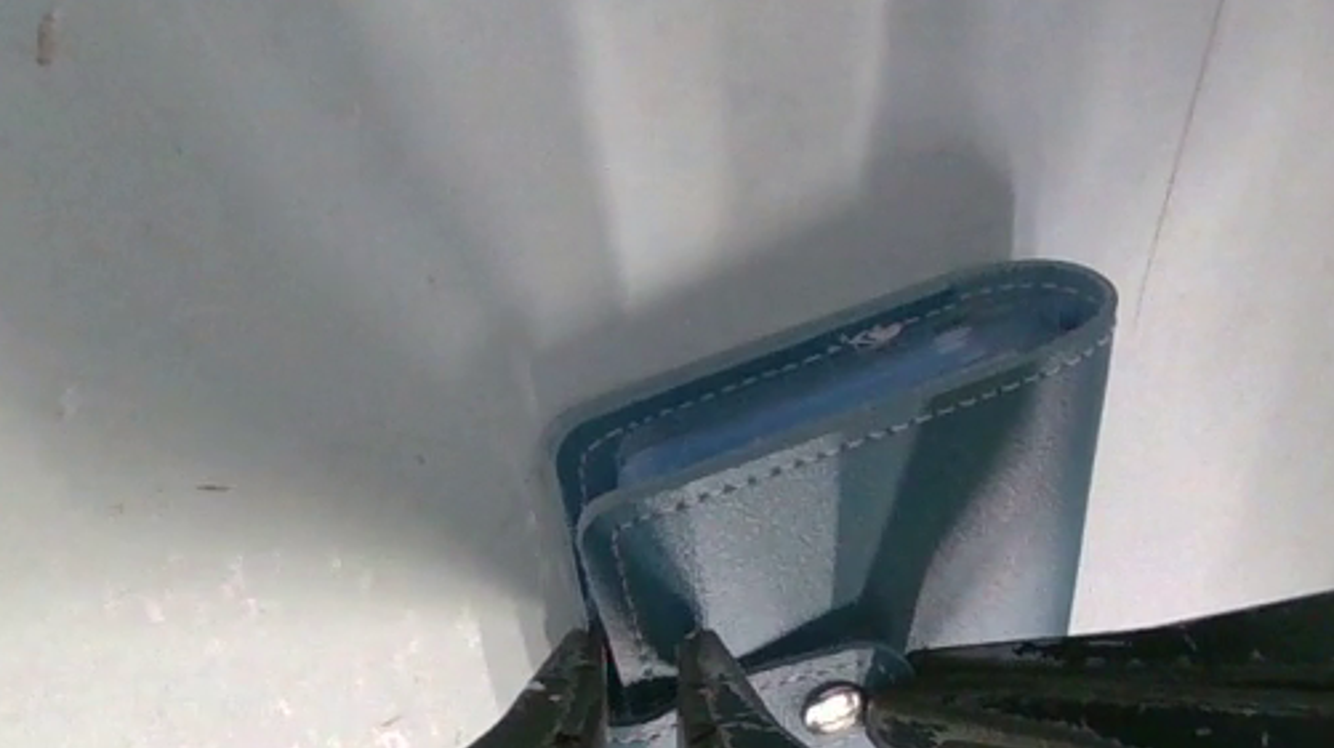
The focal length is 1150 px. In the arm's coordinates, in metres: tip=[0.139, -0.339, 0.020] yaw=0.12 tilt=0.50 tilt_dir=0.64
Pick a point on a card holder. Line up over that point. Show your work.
Card holder: pixel (898, 475)
Going straight down, the gripper lands at: (637, 661)
Gap right in the picture ≈ 0.034 m
Gap up in the picture ≈ 0.022 m
Picture right, in the arm's axes = (cos(yaw), sin(yaw)) = (cos(0.12), sin(0.12)) = (0.993, 0.120)
Picture up, in the arm's axes = (-sin(yaw), cos(yaw)) = (-0.120, 0.993)
Move = gap right × picture right + gap up × picture up = 0.034 × (0.993, 0.120) + 0.022 × (-0.120, 0.993) = (0.031, 0.026) m
Target = tip + move = (0.139, -0.339) + (0.031, 0.026) = (0.170, -0.313) m
Length of the move = √(0.031² + 0.026²) = 0.040 m
Lined up already (within 0.02 m)? 0.040 ≥ 0.02, so no
